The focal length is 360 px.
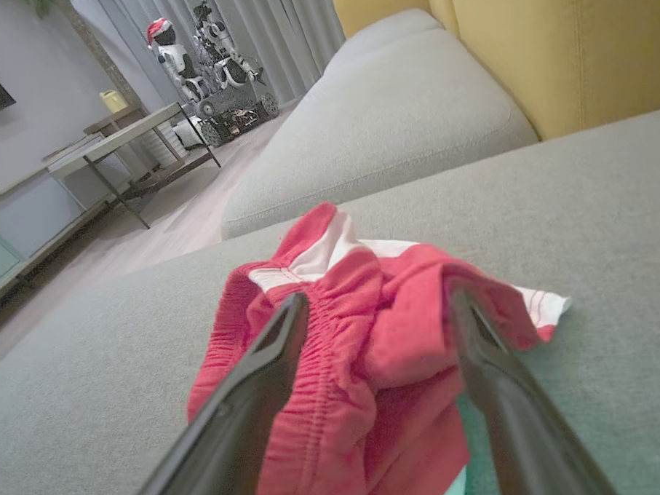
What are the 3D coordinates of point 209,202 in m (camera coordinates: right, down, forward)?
(-0.652, -0.241, 2.083)

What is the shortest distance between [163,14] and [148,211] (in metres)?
2.26

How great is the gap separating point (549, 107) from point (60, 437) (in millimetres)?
648

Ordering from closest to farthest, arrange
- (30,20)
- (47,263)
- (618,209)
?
(618,209) → (47,263) → (30,20)

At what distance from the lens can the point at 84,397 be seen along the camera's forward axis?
1.030 feet

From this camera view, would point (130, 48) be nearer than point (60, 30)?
No

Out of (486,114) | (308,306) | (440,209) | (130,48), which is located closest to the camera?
(308,306)

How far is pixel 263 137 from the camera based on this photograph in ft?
9.54

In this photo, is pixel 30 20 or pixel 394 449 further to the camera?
pixel 30 20

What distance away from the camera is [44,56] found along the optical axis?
3.00 metres

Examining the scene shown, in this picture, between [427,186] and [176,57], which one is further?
[176,57]

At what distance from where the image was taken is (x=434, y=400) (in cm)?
12.9

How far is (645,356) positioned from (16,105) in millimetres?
3594

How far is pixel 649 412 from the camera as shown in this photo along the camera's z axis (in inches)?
4.78

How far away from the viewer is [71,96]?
3129mm

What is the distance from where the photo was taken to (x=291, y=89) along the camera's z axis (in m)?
3.77

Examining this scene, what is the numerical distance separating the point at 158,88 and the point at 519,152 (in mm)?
4448

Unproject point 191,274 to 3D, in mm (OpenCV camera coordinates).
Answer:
(-155, 32, 425)

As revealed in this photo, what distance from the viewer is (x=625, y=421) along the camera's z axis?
0.12 m

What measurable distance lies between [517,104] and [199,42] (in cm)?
347.6

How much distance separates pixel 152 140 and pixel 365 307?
3.65 m

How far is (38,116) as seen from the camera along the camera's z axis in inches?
111.43

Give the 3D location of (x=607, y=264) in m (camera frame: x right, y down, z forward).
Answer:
(0.154, 0.009, 0.181)
